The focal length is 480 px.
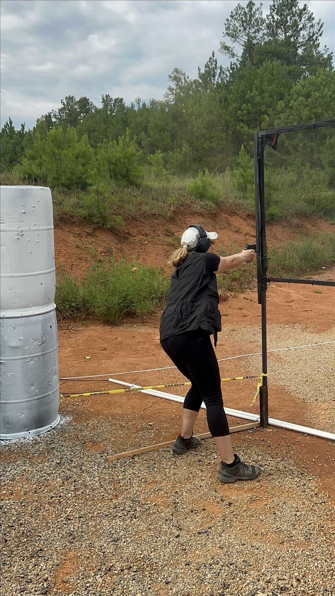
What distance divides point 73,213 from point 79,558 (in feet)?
35.9

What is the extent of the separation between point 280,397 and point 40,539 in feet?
9.64

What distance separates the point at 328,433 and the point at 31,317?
8.67 feet

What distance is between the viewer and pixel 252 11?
27.0 m

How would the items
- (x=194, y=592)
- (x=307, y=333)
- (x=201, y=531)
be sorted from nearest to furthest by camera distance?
(x=194, y=592) < (x=201, y=531) < (x=307, y=333)

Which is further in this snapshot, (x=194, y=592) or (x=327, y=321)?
(x=327, y=321)

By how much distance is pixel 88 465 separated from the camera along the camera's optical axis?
356 centimetres

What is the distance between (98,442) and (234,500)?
4.38ft

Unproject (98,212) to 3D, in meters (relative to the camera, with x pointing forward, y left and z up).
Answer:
(12.86, 1.85, 2.31)

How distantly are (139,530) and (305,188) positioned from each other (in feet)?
9.06

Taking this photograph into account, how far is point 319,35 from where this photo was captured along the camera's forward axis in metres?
27.5

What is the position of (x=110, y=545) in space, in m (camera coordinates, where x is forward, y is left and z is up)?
(2.71, 0.32, -1.40)

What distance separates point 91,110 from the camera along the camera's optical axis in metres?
29.7

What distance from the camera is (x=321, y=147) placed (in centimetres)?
357

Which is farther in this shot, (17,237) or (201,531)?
(17,237)

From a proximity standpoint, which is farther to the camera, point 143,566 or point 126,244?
point 126,244

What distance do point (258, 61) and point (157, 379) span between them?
2593 centimetres

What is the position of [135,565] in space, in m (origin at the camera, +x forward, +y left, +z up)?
(2.56, 0.17, -1.43)

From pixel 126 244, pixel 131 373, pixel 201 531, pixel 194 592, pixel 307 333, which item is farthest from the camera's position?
pixel 126 244

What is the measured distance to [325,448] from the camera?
380 cm

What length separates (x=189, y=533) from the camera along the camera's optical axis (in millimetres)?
2783

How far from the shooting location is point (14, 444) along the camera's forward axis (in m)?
3.91

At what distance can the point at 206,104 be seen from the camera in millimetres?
23906
